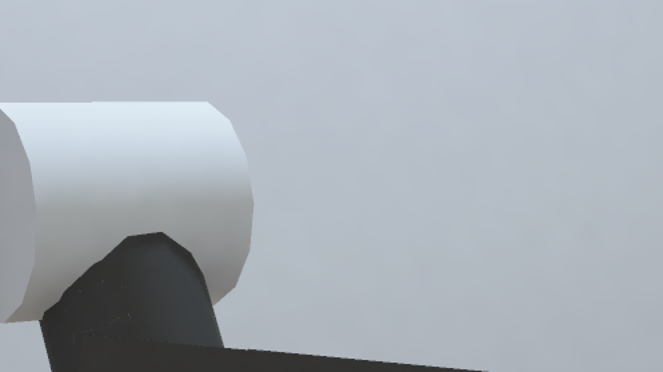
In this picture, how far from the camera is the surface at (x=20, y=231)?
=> 48.2 centimetres
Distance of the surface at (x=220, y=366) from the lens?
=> 26.9 centimetres
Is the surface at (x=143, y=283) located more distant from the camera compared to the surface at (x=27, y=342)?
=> no
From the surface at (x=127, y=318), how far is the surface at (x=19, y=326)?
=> 238.6 centimetres
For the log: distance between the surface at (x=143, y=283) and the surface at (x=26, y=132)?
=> 5.2 centimetres
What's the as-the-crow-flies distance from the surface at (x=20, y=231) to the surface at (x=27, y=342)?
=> 238.7 centimetres
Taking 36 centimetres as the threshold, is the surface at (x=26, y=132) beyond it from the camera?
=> yes
